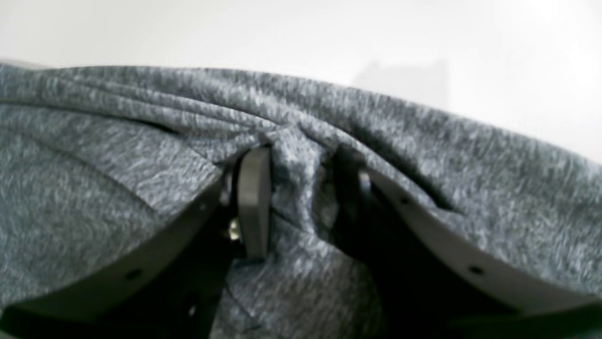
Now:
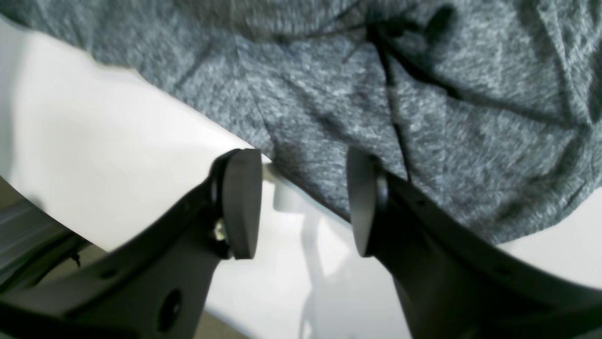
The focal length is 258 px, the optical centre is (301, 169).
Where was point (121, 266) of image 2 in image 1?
on the gripper
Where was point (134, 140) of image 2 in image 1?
out of view
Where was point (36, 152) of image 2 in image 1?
out of view
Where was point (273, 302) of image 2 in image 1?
out of view
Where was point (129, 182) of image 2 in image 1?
out of view
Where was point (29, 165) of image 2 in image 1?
out of view
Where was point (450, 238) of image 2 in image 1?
on the gripper
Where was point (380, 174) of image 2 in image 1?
on the gripper
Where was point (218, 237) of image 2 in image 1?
on the gripper
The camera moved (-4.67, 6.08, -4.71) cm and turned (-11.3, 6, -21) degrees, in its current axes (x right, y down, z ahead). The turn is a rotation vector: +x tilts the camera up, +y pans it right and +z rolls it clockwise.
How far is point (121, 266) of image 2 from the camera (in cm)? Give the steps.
Same point in image 1: it moves with the camera, so can't triangulate
Depth by eye ≈ 5.5 cm
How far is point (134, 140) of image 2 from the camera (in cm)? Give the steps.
Same point in image 1: out of view, so can't triangulate
Depth by eye ≈ 16.5 cm
